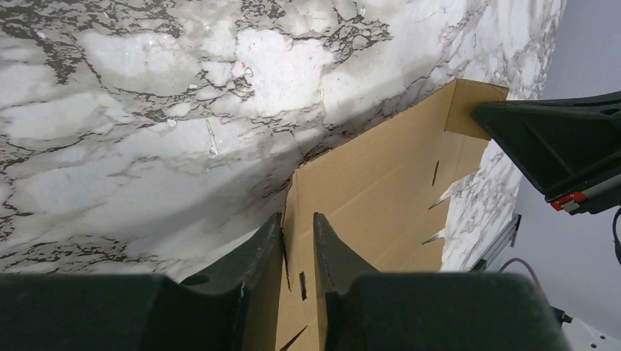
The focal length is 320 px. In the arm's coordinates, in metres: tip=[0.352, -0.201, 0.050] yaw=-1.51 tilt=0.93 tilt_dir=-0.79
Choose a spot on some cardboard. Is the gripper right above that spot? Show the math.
Cardboard: at (373, 183)
Spot straight below the gripper: (253, 199)
Offset right in the picture: about 0.093 m
Offset up in the picture: about -0.010 m (measured in the arm's xy plane; from this camera angle, the point appears above the landing spot)
Picture right, in the arm's axes = (cos(yaw), sin(yaw)) = (cos(-1.51), sin(-1.51)) = (0.061, -0.998)
Picture up, in the arm's axes = (-sin(yaw), cos(yaw)) = (0.998, 0.061)
Move = offset right * picture right + offset up * picture up = 0.093 * (0.061, -0.998) + (-0.010) * (0.998, 0.061) = (-0.004, -0.093) m
New position = tip + move = (0.352, -0.201) + (-0.004, -0.093) = (0.348, -0.294) m
Length of the move = sqrt((-0.004)^2 + (-0.093)^2) = 0.093 m
Lined up (within 0.02 m)? 0.093 >= 0.02, so no
